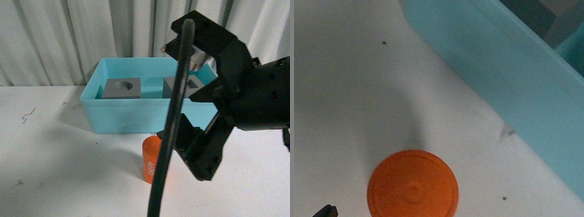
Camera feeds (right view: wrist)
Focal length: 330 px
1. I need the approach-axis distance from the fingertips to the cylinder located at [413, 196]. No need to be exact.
5cm.
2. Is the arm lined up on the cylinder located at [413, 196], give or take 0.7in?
No.
